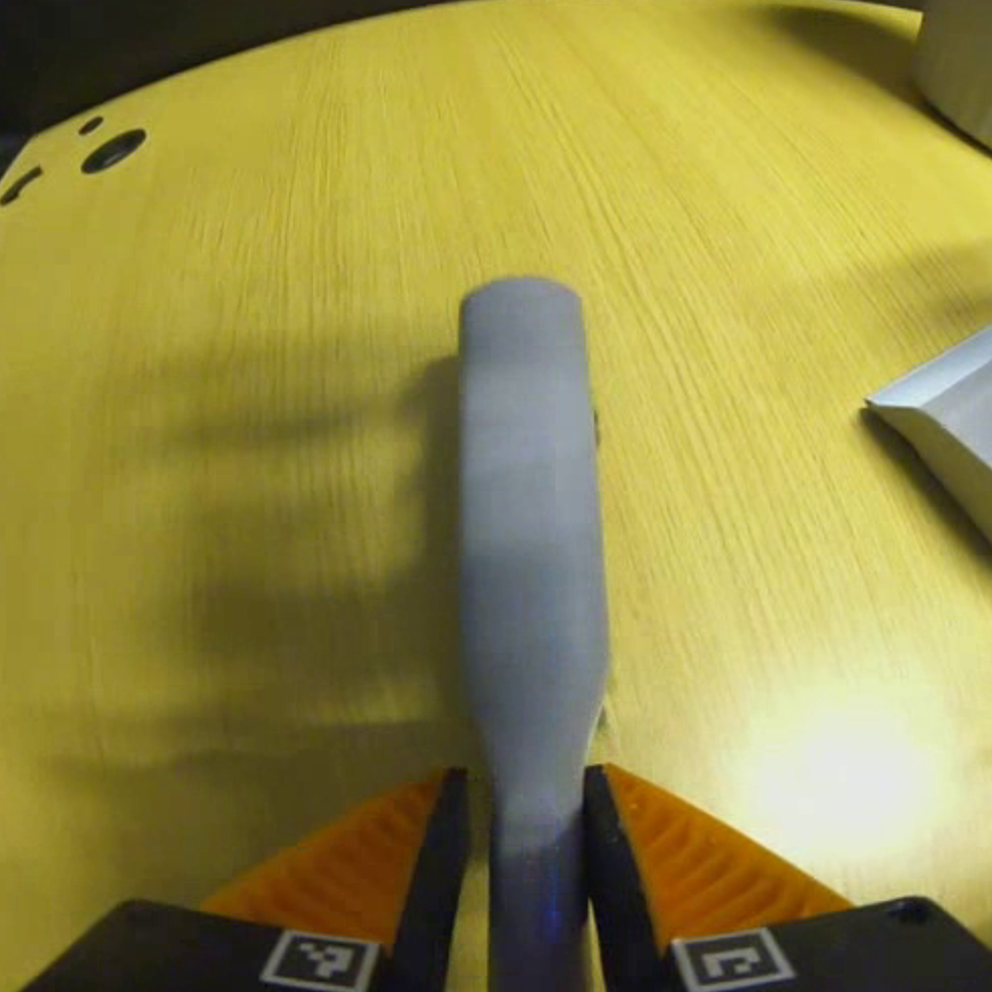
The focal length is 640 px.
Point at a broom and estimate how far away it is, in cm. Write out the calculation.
Location: (534, 518)
Edge pixels: (473, 720), (599, 714)
Apparent size = √((599 - 473)² + (720 - 714)²) = 126 px
Real size ≈ 2.6 cm
Depth = focal length × real size / apparent size = 640 × 2.6 / 126 = 13.2 cm
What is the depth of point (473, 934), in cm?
15.3
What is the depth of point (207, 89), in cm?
34.4
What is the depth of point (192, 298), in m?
0.262
